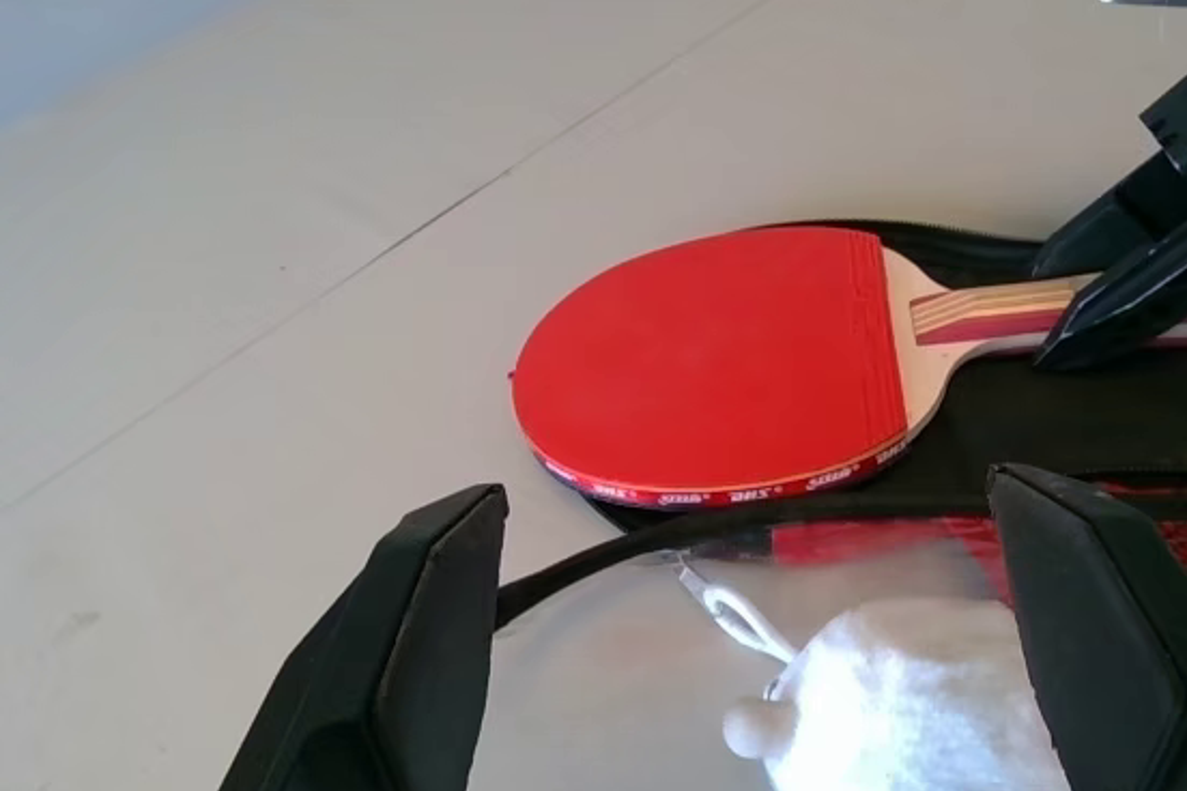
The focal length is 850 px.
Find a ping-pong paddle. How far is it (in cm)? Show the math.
Location: (753, 364)
Opposite edges: (516, 399), (1054, 322)
Apparent span = √((1054 − 516)² + (399 − 322)²) = 543 px
Actual span ≈ 20.0 cm
Distance = focal length × actual span ÷ apparent span = 850 × 20.0 ÷ 543 = 31.3 cm
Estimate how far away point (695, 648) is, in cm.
26.5
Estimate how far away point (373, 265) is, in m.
0.455
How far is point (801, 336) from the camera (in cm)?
32.0
